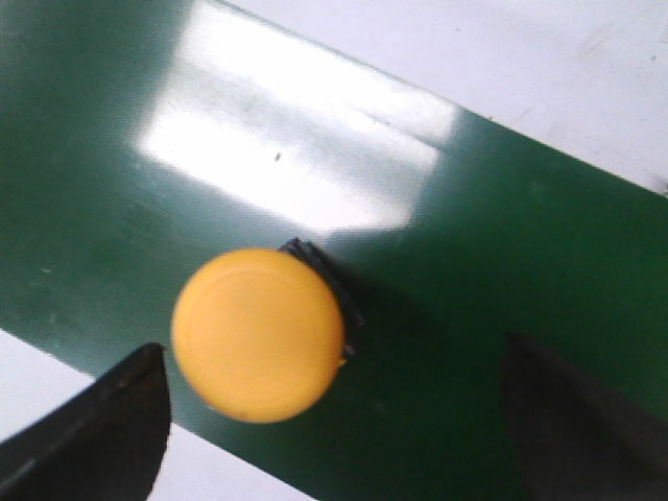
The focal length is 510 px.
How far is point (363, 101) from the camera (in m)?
0.185
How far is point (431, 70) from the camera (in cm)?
25.2
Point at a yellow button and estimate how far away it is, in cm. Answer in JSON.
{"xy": [258, 323], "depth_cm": 11.2}
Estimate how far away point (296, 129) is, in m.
0.187
